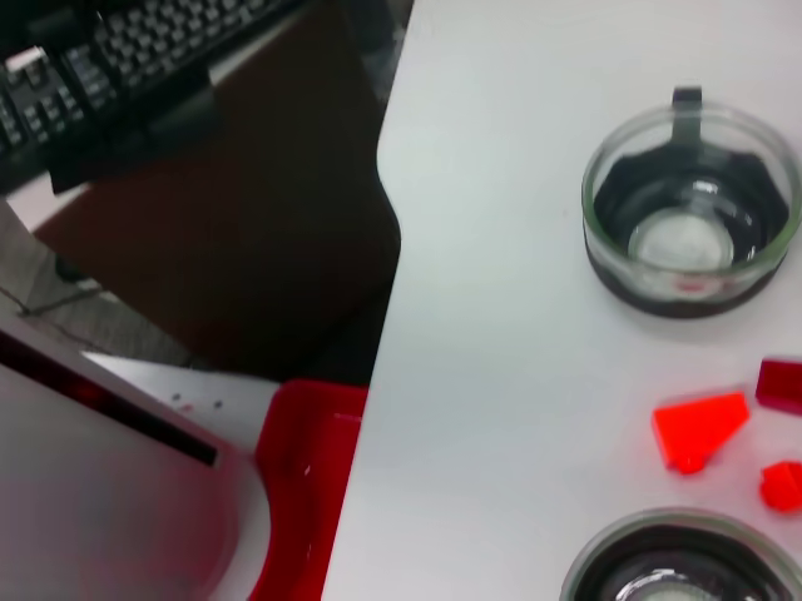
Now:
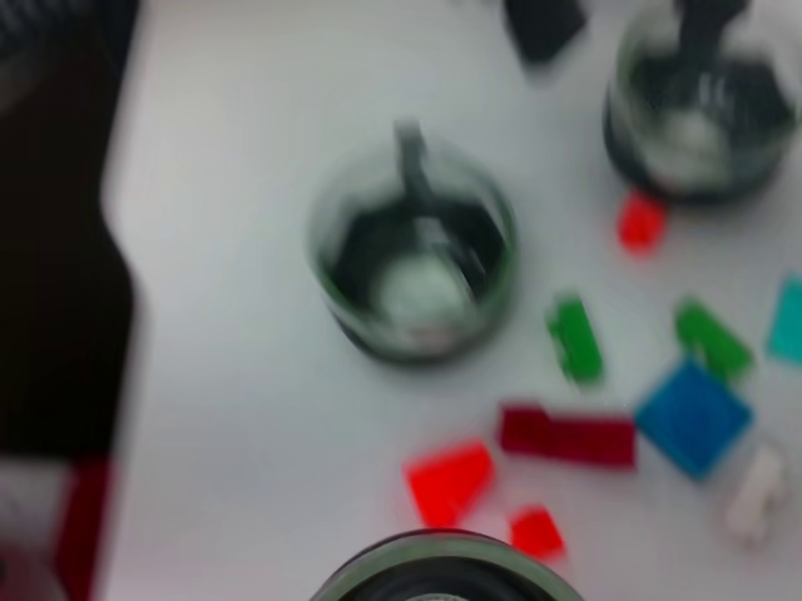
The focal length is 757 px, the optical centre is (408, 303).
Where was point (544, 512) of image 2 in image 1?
[798, 466]
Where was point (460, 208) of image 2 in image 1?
[739, 172]
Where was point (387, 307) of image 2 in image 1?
[648, 260]
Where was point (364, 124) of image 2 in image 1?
[632, 84]
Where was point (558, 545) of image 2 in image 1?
out of view
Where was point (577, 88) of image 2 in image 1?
out of view
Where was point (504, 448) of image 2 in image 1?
[761, 403]
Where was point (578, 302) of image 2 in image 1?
out of view
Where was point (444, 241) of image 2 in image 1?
[712, 200]
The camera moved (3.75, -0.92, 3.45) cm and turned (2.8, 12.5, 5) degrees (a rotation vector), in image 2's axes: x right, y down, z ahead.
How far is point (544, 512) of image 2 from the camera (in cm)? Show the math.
Same point in image 1: (798, 466)
Lens distortion: small
Corrected for the turn = (798, 466) rotated by (-2.8, -12.5, -5) degrees = (623, 465)
Shift in x = 623 - 544 = 79 px
Pixels from centre = 623 - 408 = 215 px
Depth = (focal length * move right - pixels from centre * move ahead) / shift = (757 * 3.75 - 215 * 3.45) / 79 = (2838.75 - 741.75) / 79 = 2097 / 79 = 26.5 cm
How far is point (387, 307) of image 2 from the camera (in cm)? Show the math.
Same point in image 1: (648, 260)
Lens distortion: small
Corrected for the turn = (648, 260) rotated by (-2.8, -12.5, -5) degrees = (472, 285)
Shift in x = 472 - 387 = 85 px
Pixels from centre = 472 - 408 = 64 px
Depth = (focal length * move right - pixels from centre * move ahead) / shift = (757 * 3.75 - 64 * 3.45) / 85 = (2838.75 - 220.8) / 85 = 2617.95 / 85 = 30.8 cm
